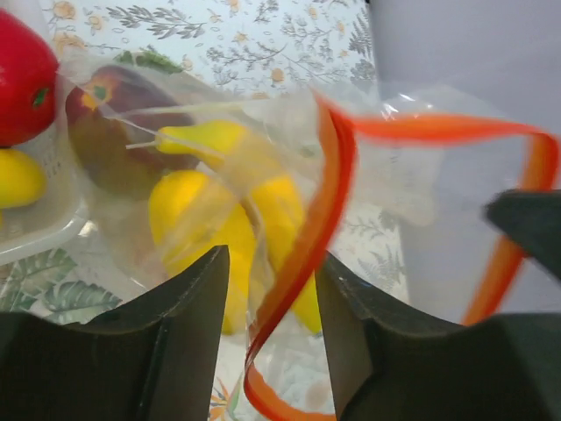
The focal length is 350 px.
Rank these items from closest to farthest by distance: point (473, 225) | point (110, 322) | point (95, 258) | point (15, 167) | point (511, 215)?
point (110, 322), point (511, 215), point (15, 167), point (95, 258), point (473, 225)

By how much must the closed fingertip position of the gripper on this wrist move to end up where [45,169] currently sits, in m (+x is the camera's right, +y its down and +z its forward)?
(-0.166, -0.050, 0.099)

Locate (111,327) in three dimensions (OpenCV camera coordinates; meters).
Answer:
(-0.030, 0.021, 0.064)

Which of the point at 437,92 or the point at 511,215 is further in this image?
the point at 437,92

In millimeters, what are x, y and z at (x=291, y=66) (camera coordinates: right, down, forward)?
(25, -209, 486)

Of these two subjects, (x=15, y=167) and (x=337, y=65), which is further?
(x=337, y=65)

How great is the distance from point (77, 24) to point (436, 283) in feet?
2.044

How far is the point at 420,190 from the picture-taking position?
587 millimetres

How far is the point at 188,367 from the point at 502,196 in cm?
12.4

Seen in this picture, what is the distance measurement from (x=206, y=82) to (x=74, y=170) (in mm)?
223

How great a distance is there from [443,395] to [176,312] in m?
0.056

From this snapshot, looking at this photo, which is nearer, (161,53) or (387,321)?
(387,321)

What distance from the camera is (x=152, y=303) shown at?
3.30 inches

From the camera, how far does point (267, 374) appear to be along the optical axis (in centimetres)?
42.9

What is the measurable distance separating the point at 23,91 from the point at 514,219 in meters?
0.240

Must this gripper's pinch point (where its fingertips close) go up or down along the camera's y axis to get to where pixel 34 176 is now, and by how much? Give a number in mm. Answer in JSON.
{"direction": "up", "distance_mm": 40}

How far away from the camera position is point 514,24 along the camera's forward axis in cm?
45.8

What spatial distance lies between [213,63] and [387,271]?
41.8 centimetres

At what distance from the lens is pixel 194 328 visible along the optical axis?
0.300 ft

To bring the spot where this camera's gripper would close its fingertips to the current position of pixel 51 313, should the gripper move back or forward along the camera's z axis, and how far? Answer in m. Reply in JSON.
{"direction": "forward", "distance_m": 0.158}

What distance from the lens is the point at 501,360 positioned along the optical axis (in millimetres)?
35

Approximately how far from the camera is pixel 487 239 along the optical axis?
524mm

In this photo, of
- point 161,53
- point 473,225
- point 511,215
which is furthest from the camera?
point 473,225

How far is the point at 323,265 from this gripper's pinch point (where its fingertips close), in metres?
0.029

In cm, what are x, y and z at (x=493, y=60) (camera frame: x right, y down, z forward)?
(31.1, -21.7, 48.2)

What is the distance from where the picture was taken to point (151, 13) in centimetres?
37.9

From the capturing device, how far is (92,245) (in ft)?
1.077
